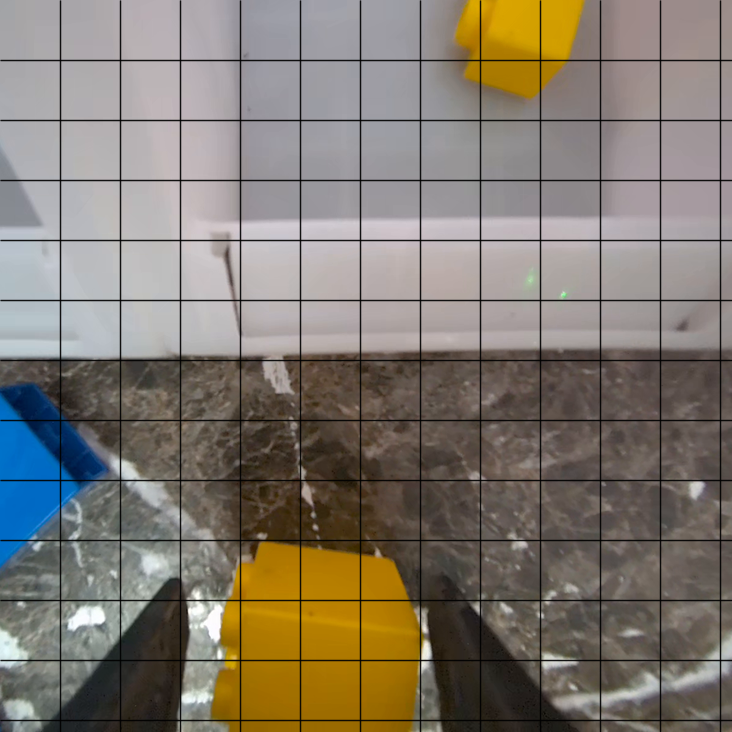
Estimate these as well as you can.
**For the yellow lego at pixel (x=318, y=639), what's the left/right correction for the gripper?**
Right by 0.4cm.

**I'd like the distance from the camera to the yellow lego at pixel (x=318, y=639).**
8.6cm.

